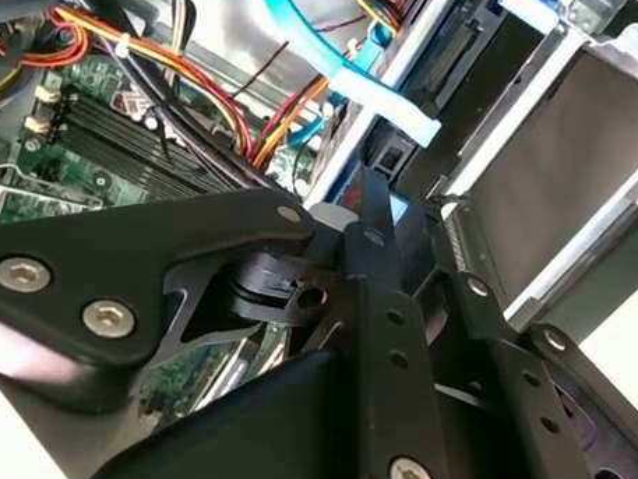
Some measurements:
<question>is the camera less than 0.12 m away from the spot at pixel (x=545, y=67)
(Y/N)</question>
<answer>N.</answer>
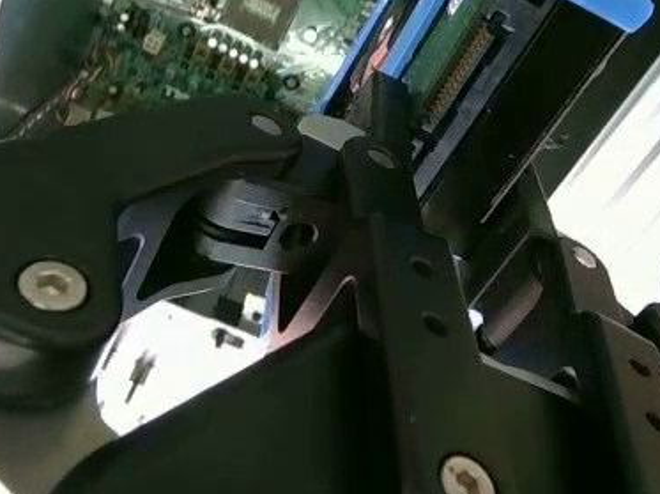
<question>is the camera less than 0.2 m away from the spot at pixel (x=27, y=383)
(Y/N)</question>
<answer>Y.</answer>
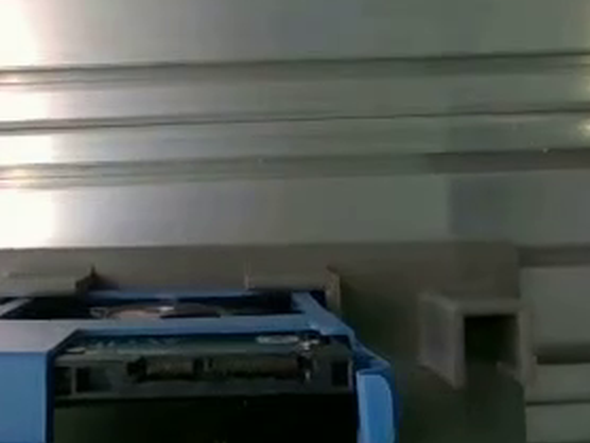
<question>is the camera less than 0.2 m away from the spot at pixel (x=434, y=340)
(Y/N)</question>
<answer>N.</answer>
